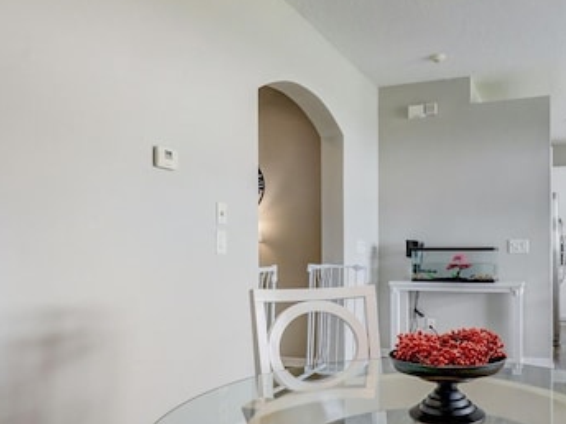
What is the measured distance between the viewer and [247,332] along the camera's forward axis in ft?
8.91

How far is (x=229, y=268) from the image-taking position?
2.66 metres

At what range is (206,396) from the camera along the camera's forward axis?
1.55 meters

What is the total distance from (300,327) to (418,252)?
132 cm

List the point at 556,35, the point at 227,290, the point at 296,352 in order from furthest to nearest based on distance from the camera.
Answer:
the point at 296,352
the point at 556,35
the point at 227,290

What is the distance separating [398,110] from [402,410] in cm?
360

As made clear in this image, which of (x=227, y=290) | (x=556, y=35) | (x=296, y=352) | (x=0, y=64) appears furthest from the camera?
(x=296, y=352)

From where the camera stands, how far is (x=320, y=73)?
3617 millimetres

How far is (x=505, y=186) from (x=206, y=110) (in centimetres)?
289

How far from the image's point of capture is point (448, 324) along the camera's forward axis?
4155 millimetres

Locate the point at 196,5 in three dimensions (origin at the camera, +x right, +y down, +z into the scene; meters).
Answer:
(-0.39, -1.01, 2.54)

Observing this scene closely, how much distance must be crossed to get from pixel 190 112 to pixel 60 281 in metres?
1.01

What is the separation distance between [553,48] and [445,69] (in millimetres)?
934

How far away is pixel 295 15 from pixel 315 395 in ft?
8.72

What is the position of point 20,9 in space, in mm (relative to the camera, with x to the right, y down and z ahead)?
(-833, -660, 1812)

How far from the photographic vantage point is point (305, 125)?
4415 mm

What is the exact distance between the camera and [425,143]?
4443 millimetres

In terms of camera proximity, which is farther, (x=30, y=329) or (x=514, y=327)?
(x=514, y=327)

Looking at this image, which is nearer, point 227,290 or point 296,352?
point 227,290

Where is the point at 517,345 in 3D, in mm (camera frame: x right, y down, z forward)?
(2041, 1167, 3684)

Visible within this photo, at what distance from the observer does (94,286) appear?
1.97 meters

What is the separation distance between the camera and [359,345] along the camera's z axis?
1.84m

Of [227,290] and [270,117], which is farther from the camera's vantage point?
[270,117]
